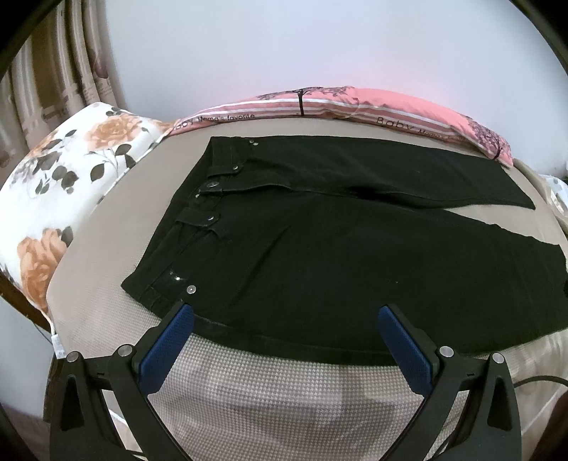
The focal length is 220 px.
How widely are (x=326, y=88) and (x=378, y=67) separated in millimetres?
226

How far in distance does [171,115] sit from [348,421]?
40.25 inches

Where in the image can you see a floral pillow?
[60, 183]

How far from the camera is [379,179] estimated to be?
0.969ft

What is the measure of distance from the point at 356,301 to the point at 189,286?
16.5 cm

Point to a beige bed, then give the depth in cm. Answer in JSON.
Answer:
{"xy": [270, 400], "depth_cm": 13.6}

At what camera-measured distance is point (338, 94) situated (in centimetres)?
42.3

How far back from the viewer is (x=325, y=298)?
19.1cm

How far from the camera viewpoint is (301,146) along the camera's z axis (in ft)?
1.242

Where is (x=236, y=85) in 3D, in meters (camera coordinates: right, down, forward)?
(-0.167, -0.522, 0.598)

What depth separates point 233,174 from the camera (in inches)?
12.75

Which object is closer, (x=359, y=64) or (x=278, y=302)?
(x=278, y=302)

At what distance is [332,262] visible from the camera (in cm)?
21.5

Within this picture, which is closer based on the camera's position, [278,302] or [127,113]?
[278,302]

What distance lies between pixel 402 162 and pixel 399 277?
25.2 cm

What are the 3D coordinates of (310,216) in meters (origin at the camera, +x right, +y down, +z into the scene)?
(0.029, -0.026, 0.254)

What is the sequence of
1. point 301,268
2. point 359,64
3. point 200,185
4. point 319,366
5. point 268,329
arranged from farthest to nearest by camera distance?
point 359,64
point 200,185
point 301,268
point 268,329
point 319,366

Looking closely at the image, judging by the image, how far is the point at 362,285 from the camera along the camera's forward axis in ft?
0.642

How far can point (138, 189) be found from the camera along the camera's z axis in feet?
1.178
